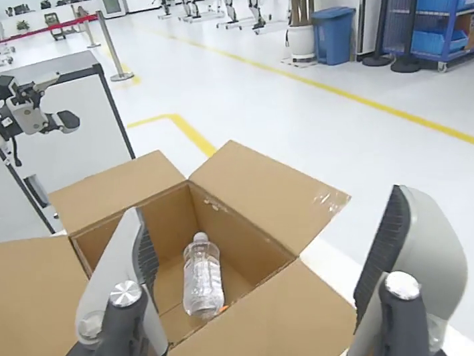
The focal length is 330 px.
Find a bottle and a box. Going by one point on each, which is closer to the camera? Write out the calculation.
Bottle: pixel (201, 279), depth ~ 55.5 cm
Box: pixel (241, 347), depth ~ 34.4 cm
Depths: 34.4 < 55.5
Closer: box
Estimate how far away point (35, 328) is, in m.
0.355
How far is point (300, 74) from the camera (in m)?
3.410
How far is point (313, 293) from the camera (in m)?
0.391
